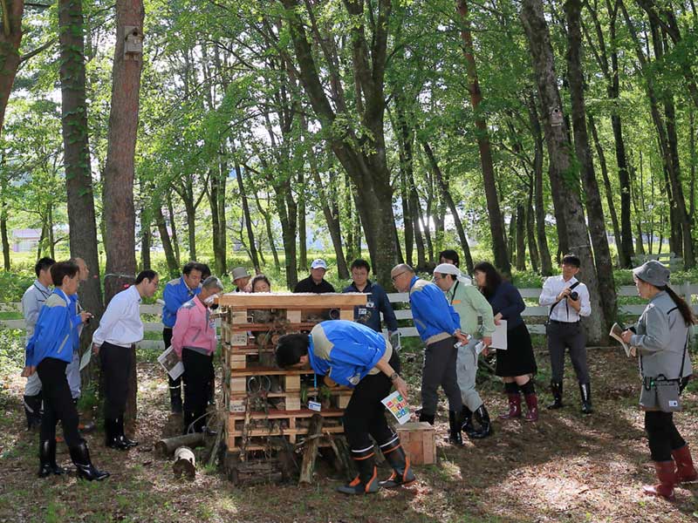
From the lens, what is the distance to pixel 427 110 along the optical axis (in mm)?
22828

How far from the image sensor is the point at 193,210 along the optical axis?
3106 centimetres

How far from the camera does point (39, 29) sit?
13891 mm

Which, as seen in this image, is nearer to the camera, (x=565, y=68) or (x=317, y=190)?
(x=565, y=68)

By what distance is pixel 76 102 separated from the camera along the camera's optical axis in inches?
364

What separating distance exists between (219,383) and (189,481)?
16.5 feet

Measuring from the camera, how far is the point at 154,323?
14.7 m

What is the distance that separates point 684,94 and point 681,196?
7.58 metres

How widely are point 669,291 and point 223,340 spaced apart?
4.39 meters

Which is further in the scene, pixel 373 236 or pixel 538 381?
pixel 373 236

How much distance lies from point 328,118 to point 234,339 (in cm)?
862

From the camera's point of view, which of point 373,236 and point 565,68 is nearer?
point 373,236

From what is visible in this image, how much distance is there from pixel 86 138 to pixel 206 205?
3236cm

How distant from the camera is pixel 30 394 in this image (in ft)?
27.2

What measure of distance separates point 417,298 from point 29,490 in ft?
13.5

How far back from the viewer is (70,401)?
255 inches

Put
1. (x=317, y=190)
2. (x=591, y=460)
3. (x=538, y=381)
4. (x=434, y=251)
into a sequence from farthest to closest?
1. (x=434, y=251)
2. (x=317, y=190)
3. (x=538, y=381)
4. (x=591, y=460)

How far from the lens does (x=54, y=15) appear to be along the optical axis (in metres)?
10.8

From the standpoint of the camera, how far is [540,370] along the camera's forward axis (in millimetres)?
11844

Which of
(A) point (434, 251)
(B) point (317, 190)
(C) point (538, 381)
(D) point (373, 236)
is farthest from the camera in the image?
(A) point (434, 251)

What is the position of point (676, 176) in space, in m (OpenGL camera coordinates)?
(10.70, 2.78, -22.88)

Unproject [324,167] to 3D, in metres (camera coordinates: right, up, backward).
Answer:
(-0.60, 2.26, -16.89)

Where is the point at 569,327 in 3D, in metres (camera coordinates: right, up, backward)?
(2.89, -0.87, -9.20)
